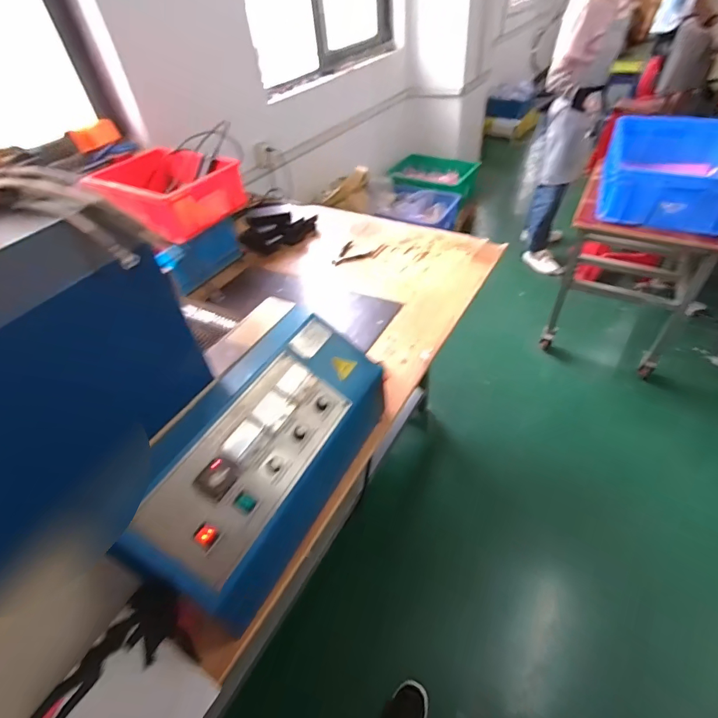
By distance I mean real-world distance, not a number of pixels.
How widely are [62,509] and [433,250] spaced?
1.17 m

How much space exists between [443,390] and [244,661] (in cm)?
189.8

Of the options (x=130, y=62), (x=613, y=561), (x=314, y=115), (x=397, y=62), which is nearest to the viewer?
(x=130, y=62)

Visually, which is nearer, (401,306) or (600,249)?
(401,306)

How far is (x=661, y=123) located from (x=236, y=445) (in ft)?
6.45

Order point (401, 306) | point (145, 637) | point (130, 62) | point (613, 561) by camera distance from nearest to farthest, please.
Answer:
point (145, 637)
point (401, 306)
point (130, 62)
point (613, 561)

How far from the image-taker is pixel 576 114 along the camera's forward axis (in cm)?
184.2

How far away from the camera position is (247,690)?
1.07 metres

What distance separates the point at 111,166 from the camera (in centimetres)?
129.1

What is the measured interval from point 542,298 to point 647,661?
1.70 meters

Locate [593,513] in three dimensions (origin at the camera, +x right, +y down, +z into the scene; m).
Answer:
(1.110, 0.732, 1.956)

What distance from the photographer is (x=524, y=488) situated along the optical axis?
215.3 centimetres

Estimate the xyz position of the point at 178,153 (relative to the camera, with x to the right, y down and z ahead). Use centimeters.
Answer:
(-56.8, -64.7, 130.2)

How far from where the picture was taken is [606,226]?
151.7 centimetres

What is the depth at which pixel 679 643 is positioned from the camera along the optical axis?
153.6 centimetres

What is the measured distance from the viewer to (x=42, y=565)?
513 millimetres

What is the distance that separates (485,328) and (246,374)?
6.817ft

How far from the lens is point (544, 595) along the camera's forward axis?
1987mm

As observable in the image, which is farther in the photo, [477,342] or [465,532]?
[477,342]

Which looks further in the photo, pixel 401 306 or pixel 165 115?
pixel 165 115

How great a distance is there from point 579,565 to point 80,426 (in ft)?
7.01

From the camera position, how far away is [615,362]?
2042 mm

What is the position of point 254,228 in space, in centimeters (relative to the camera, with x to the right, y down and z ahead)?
(-34.9, -43.6, 138.5)
